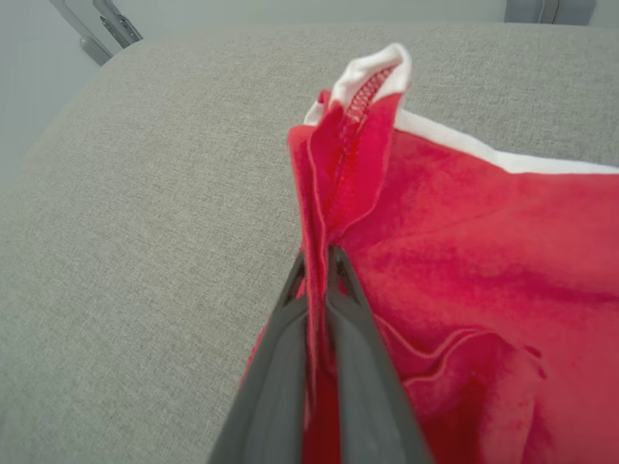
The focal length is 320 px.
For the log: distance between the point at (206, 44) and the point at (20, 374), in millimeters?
347 mm.
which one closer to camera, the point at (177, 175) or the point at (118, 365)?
The point at (118, 365).
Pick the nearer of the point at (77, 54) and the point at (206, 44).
The point at (206, 44).
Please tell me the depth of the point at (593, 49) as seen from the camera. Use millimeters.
192 mm.
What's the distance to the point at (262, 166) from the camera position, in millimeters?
220 mm.
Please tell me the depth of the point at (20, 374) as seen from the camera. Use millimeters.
223 mm.
